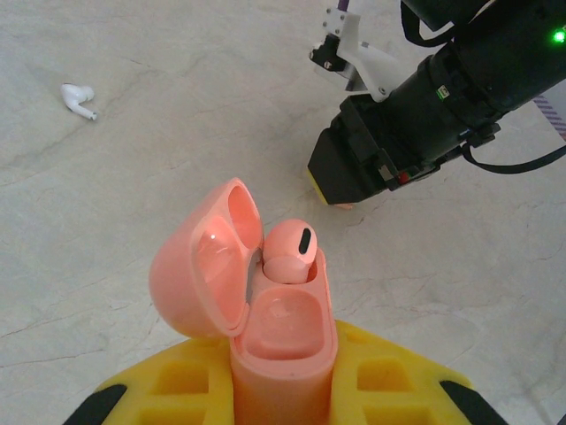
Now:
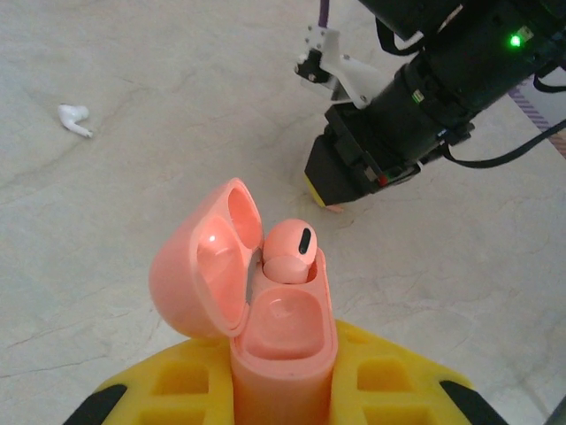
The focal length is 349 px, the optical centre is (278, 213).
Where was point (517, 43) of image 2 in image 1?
[561, 39]
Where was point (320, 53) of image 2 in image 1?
[338, 39]
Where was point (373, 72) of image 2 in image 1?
[393, 62]
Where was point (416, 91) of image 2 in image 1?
[442, 87]
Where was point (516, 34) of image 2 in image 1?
[561, 30]
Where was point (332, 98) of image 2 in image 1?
[347, 89]
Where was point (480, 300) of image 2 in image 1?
[489, 306]
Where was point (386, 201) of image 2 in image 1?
[397, 199]
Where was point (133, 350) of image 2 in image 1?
[132, 344]
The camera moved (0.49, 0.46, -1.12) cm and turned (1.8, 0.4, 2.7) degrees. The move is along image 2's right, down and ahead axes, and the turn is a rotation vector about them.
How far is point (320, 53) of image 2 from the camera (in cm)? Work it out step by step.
Match in image 1: (338, 39)
Lens distortion: small
Without the rotation = (338, 39) rotated by (-1.8, -0.4, -2.7) degrees = (327, 50)
Disparity in x = 327 - 320 = 7 px, too small to triangulate
Estimated depth: about 27.0 cm
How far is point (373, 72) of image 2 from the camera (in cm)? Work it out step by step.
Match in image 1: (393, 62)
Lens distortion: small
Without the rotation = (393, 62) rotated by (-1.8, -0.4, -2.7) degrees = (382, 70)
Disparity in x = 382 - 373 = 9 px, too small to triangulate
Estimated depth: about 28.3 cm
